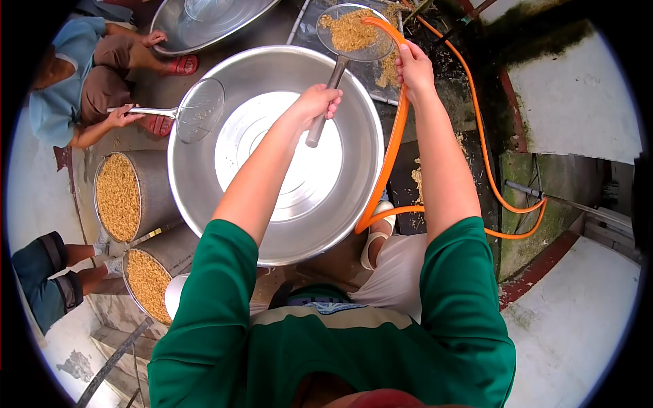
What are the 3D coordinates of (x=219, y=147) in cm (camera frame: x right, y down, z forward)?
(-40.7, -21.7, 68.7)

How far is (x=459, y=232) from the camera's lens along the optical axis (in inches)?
9.20

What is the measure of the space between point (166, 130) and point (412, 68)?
35.16 inches

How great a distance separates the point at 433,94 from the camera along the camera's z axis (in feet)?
0.851

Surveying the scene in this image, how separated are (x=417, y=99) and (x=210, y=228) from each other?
356 millimetres

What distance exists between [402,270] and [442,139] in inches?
8.43

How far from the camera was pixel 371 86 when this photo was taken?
679mm

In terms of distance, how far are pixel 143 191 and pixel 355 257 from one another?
0.749m

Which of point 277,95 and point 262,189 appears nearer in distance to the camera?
point 262,189

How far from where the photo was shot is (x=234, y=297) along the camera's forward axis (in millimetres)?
201

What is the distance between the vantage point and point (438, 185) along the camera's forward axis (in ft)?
0.877

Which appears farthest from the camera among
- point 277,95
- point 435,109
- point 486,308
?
point 277,95

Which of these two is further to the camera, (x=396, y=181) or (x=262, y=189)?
(x=396, y=181)

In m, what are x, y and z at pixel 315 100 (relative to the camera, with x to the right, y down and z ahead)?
(-0.020, -0.173, 0.313)

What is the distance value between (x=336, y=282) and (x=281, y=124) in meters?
0.664

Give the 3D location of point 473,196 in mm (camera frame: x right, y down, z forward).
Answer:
(205, -12, 243)

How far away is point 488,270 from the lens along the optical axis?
0.651ft

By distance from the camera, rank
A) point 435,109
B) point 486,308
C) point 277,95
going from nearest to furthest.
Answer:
point 486,308
point 435,109
point 277,95

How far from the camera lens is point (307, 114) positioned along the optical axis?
0.317 meters

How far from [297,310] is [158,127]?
87.2cm

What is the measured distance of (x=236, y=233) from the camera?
0.817 ft

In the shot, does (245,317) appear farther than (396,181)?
No

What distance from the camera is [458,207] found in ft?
0.811
